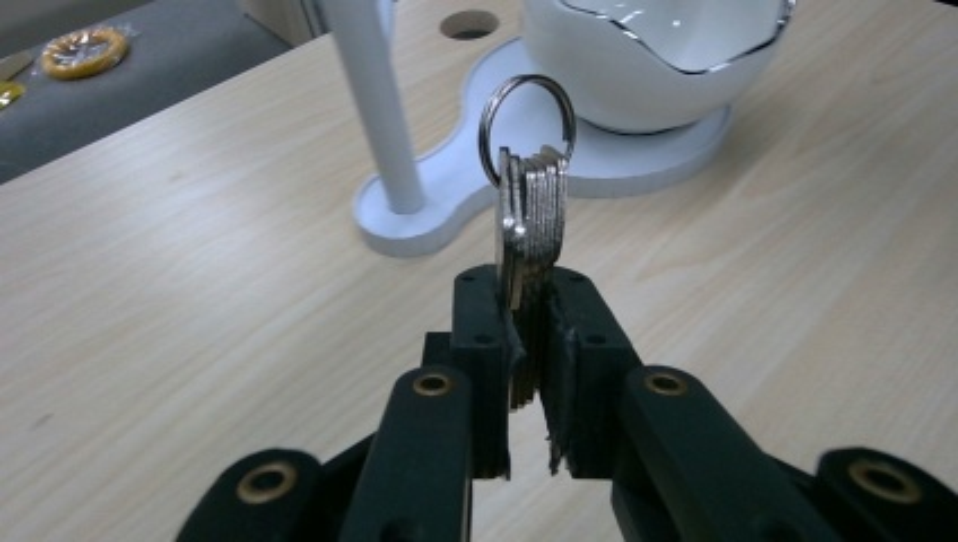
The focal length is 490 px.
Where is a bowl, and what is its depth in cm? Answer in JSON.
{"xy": [654, 62], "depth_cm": 21.6}
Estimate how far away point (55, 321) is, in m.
0.25
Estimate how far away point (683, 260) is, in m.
0.24
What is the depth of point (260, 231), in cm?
27.8
